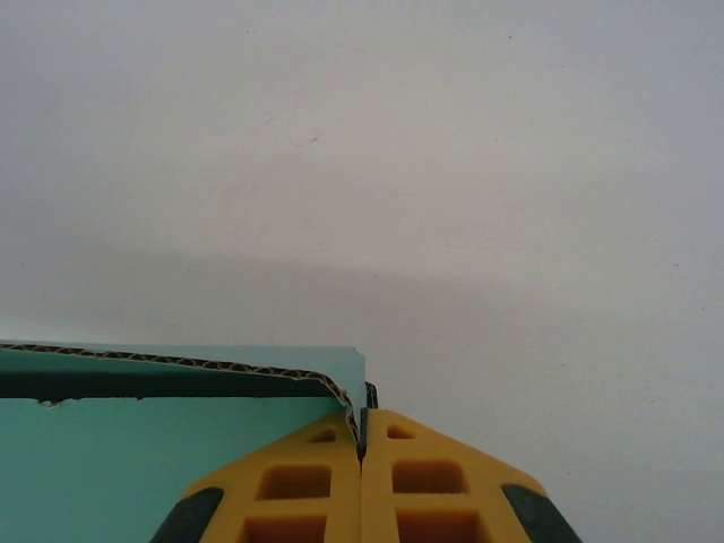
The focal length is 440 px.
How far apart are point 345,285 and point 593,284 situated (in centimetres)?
12.7

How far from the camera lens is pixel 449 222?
25.0 cm

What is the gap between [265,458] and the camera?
2.86 inches

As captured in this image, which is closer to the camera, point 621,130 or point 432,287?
point 432,287

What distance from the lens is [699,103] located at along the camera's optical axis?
286mm

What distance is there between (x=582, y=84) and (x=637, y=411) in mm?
222

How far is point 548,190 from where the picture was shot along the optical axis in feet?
0.844

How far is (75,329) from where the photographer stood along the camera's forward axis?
229 millimetres

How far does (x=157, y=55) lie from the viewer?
13.77 inches

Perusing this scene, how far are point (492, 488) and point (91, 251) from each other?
26.4 cm

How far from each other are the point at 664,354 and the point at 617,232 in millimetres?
70

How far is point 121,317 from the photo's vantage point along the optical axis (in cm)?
23.1

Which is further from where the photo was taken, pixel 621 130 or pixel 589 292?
pixel 621 130

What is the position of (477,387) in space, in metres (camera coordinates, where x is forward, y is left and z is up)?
(0.202, -0.052, -0.053)

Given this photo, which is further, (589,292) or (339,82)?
(339,82)

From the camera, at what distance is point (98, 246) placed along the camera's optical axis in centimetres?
25.6

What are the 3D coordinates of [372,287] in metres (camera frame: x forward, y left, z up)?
(0.232, -0.004, -0.009)
